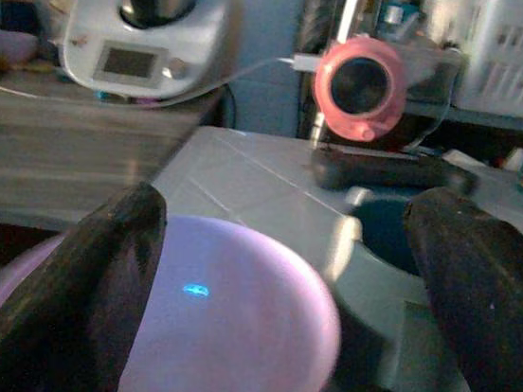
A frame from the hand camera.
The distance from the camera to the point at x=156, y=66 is 65.1 centimeters.
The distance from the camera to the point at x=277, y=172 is 47.0 centimeters.
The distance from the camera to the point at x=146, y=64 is 65.5 centimeters.
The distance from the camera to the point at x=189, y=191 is 40.7 centimeters.
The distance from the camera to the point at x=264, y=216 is 37.2 centimeters.
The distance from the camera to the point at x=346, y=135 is 56.3 centimeters.
